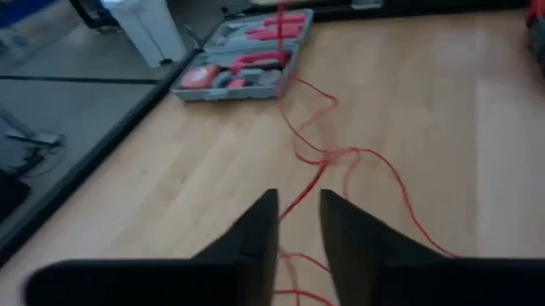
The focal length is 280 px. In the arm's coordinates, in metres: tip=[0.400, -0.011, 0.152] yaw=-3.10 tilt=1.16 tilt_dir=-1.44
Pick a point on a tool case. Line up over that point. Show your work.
Tool case: at (239, 67)
Going straight down, the gripper lands: below the picture
Error right in the picture: about -0.093 m
Error up in the picture: about 0.370 m
Picture right, in the arm's axes = (cos(yaw), sin(yaw)) = (cos(-3.10), sin(-3.10)) = (-0.999, -0.042)
Picture up, in the arm's axes = (-sin(yaw), cos(yaw)) = (0.042, -0.999)
Move = error right * picture right + error up * picture up = -0.093 * (-0.999, -0.042) + 0.370 * (0.042, -0.999) = (0.108, -0.366) m
New position = tip + move = (0.400, -0.011) + (0.108, -0.366) = (0.508, -0.377) m
Length of the move = sqrt(0.108^2 + (-0.366)^2) = 0.382 m
Lined up to begin with (within 0.02 m)? 0.382 >= 0.02, so no
